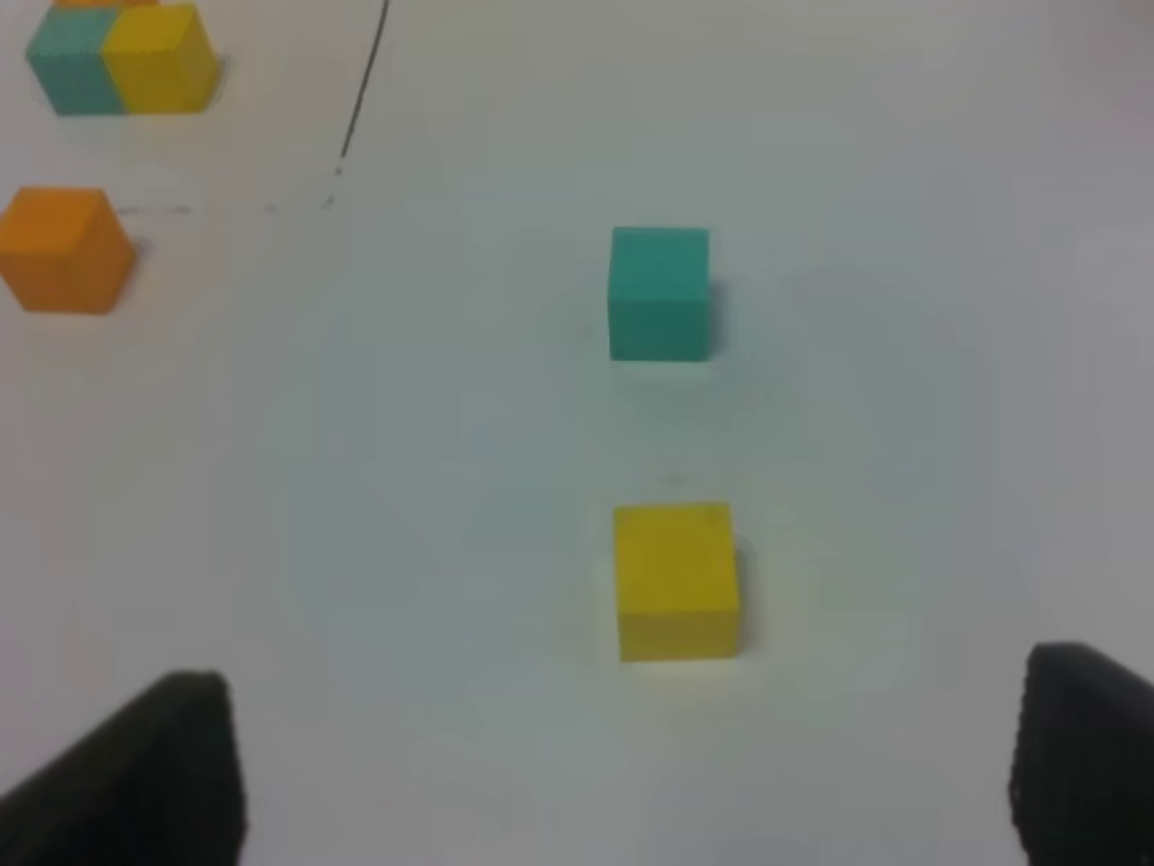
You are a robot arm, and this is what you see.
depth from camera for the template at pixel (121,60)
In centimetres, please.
Around 54.3 cm.
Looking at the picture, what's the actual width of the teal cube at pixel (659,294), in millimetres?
Approximately 41 mm.
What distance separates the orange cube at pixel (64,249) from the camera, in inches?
It's 18.0 in away.
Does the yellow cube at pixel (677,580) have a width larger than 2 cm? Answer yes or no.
Yes.
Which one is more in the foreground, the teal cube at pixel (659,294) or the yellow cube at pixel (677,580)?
The yellow cube, I think.
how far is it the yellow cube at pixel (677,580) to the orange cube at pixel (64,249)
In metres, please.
Just about 0.294 m.
